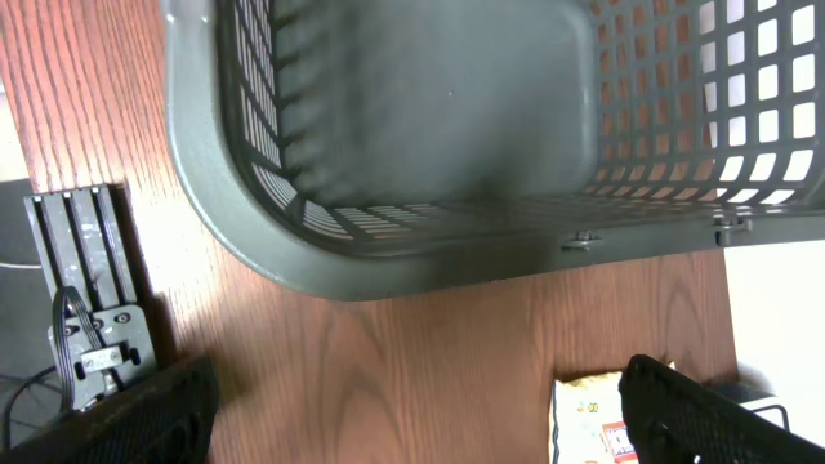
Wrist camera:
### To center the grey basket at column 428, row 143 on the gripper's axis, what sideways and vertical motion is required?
right 1.4 centimeters / down 3.5 centimeters

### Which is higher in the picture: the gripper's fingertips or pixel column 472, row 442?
the gripper's fingertips

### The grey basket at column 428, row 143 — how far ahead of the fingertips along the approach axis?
35.7 centimeters

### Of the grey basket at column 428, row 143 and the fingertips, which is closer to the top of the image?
the grey basket at column 428, row 143

